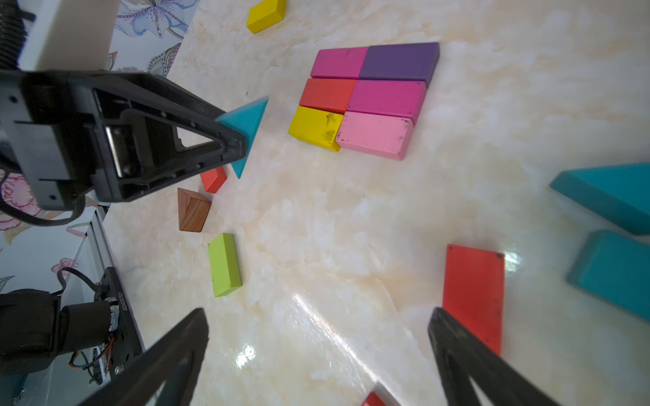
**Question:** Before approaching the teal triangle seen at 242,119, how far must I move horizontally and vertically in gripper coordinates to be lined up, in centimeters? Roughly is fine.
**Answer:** left: 5 cm; up: 6 cm

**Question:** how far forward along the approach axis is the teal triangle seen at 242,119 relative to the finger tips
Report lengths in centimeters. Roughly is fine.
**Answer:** about 9 cm

